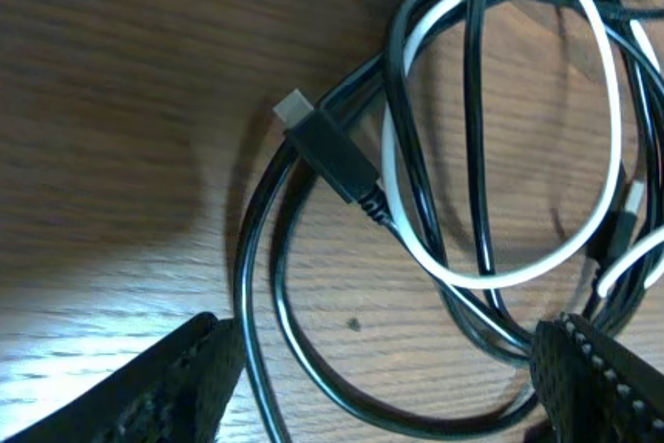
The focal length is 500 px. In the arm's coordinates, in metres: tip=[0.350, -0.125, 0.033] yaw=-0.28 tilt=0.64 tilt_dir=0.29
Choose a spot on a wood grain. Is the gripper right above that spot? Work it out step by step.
Wood grain: at (121, 13)
Spot straight below the gripper: (297, 273)
Error right in the image ≈ -0.039 m
Error up in the image ≈ 0.063 m
Image right, in the arm's axes = (cos(yaw), sin(yaw)) = (cos(-0.28), sin(-0.28)) = (0.961, -0.276)
Image up, in the arm's axes = (-sin(yaw), cos(yaw)) = (0.276, 0.961)
Move = error right × image right + error up × image up = -0.039 × (0.961, -0.276) + 0.063 × (0.276, 0.961) = (-0.020, 0.071) m
Goal = tip + move = (0.350, -0.125) + (-0.020, 0.071) = (0.330, -0.054) m
Distance to move = √((-0.020)² + 0.071²) = 0.074 m
Lined up (within 0.02 m)? 0.074 ≥ 0.02, so no
